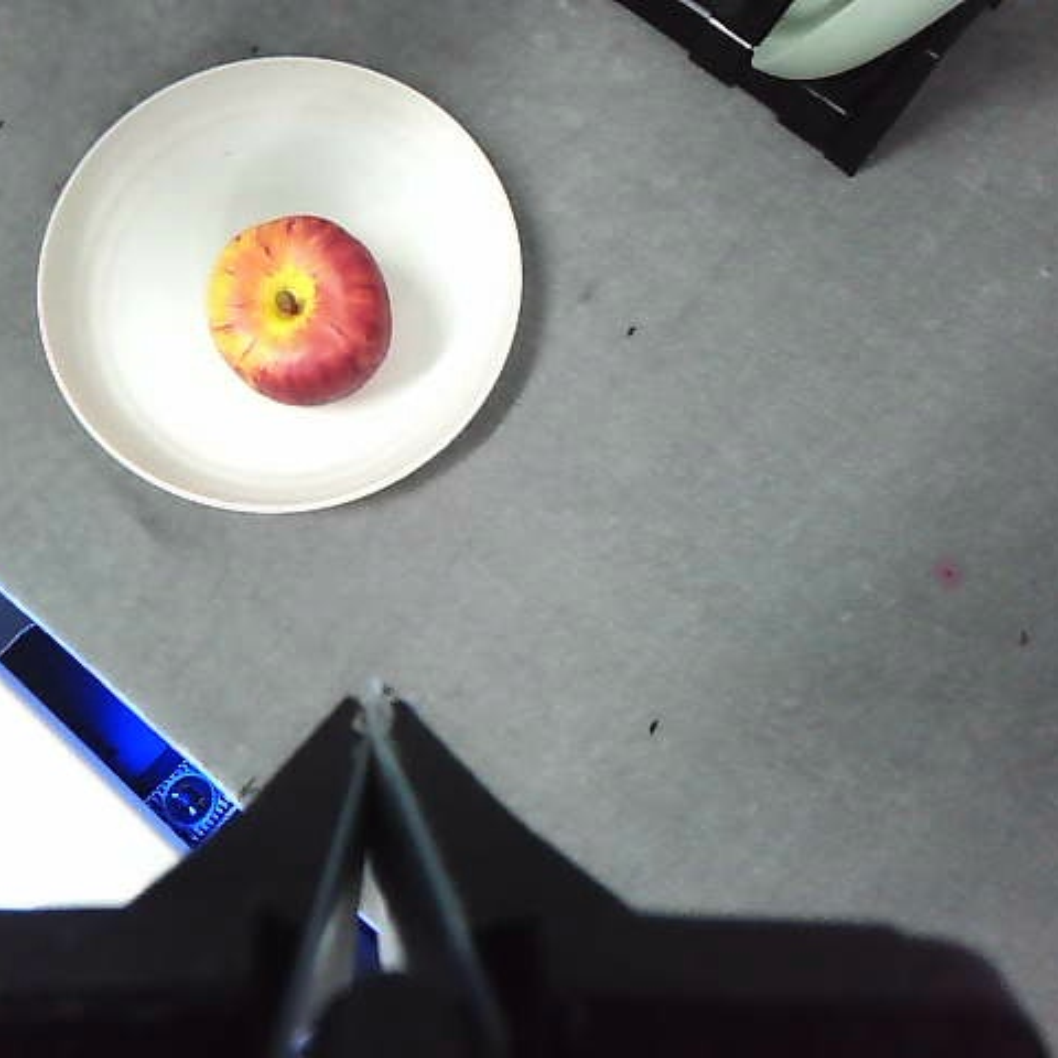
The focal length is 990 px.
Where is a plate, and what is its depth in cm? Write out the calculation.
Position in the image: (148, 210)
Edges: (38, 285), (521, 285)
Size in pixels = 521 - 38 = 483 px
True size: about 20.0 cm
Distance = focal length * true size / size in pixels = 990 * 20.0 / 483 = 41.0 cm
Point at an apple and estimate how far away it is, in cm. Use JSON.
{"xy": [296, 307], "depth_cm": 37.2}
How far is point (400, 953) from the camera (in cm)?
10.2
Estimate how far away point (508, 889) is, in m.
0.08
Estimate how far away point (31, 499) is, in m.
0.42
